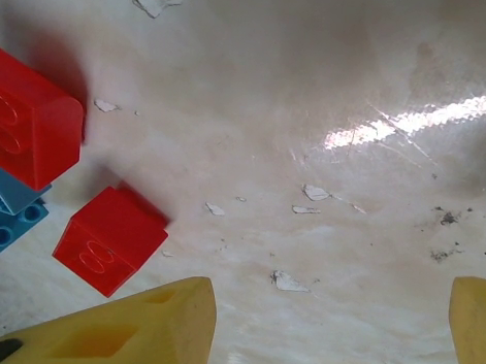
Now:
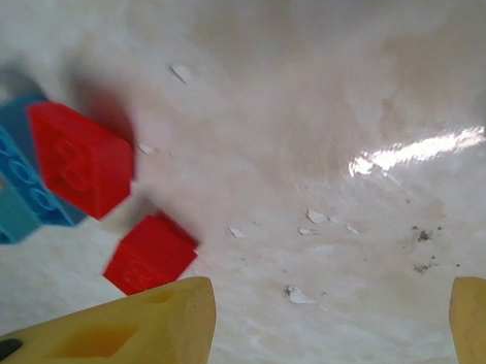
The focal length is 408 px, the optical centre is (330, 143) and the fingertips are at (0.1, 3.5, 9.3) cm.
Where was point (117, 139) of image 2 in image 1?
[64, 97]
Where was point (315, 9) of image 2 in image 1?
out of view
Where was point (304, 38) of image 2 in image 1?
out of view
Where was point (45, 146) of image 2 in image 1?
out of view
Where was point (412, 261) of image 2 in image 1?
[429, 247]
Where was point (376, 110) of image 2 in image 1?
[407, 59]
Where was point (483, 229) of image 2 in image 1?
out of view
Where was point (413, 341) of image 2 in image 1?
[417, 335]
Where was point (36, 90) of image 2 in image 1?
out of view
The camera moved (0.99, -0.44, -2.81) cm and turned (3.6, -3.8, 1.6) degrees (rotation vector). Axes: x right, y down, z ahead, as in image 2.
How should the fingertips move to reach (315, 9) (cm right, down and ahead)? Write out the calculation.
Match in image 1: out of view, so can't triangulate
Depth by eye ≈ 11.2 cm
Right of the camera = (x − centre x) × depth ÷ focal length = (315 − 330) × 11.2 ÷ 408 = -0.4 cm
Down from the camera = (y − centre y) × depth ÷ focal length = (9 − 143) × 11.2 ÷ 408 = -3.7 cm
Offset = (right, down, depth) − fingertips = (-0.4, -3.7, 11.2) − (0.1, 3.5, 9.3) = (-0.5, -7.2, 1.9) cm
Between the fingers? no
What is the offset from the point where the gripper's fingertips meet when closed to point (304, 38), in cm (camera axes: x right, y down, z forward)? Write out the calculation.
Match in image 1: out of view, so can't triangulate
Depth by eye ≈ 11.8 cm
Right of the camera = (x − centre x) × depth ÷ focal length = (304 − 330) × 11.8 ÷ 408 = -0.8 cm
Down from the camera = (y − centre y) × depth ÷ focal length = (38 − 143) × 11.8 ÷ 408 = -3.0 cm
Offset = (right, down, depth) − fingertips = (-0.8, -3.0, 11.8) − (0.1, 3.5, 9.3) = (-0.9, -6.5, 2.5) cm
Between the fingers? no
